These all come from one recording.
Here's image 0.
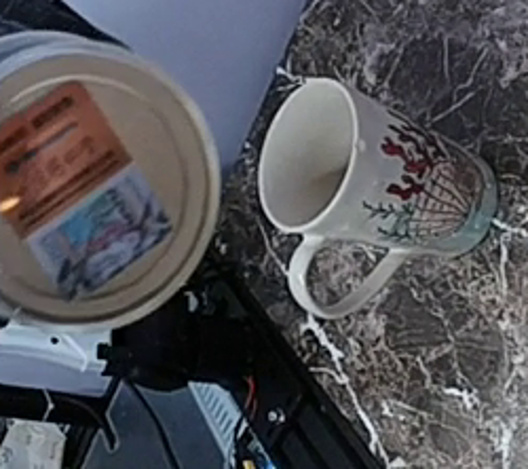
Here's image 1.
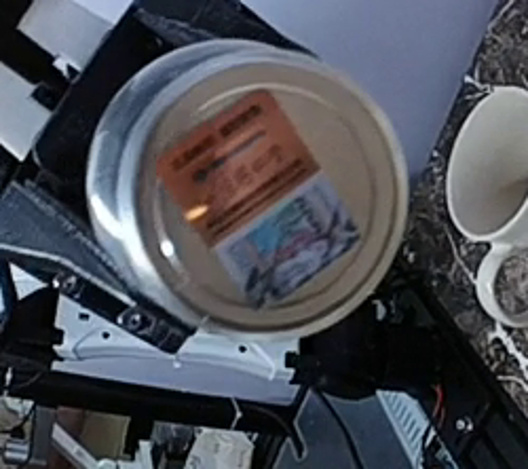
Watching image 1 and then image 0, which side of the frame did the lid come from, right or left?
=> Right
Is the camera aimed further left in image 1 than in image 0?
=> Yes
